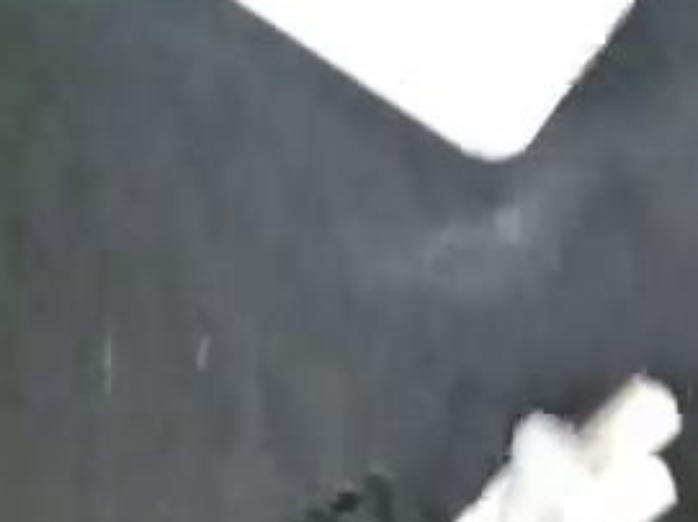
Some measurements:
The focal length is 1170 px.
Quick one: depth of the surface at column 194, row 212?
Options: 8.8 centimeters | 4.0 centimeters | 5.9 centimeters | 13.2 centimeters
13.2 centimeters
For the log: distance between the surface at column 452, row 299 and the surface at column 614, row 363, in cm?
2.0 centimeters
the camera and the surface at column 611, row 132 less than 7 centimeters apart?
Options: No | Yes
No
Depth of the surface at column 614, row 363 from the viewer?
Options: 13.0 centimeters | 45.0 centimeters | 24.2 centimeters
13.0 centimeters
Work out how far the surface at column 302, row 27 is from the surface at column 189, row 204.
Options: 3.5 centimeters | 1.8 centimeters | 0.9 centimeters | 6.9 centimeters
3.5 centimeters
Estimate depth: the surface at column 189, row 204.
Options: 13.2 centimeters | 26.0 centimeters
13.2 centimeters
Depth to the surface at column 395, row 477, please.
Options: 67.1 centimeters | 146.6 centimeters | 14.1 centimeters | 30.8 centimeters
14.1 centimeters
Check if the surface at column 302, row 27 is closer to camera than the surface at column 452, row 299.
Options: Yes | No
Yes
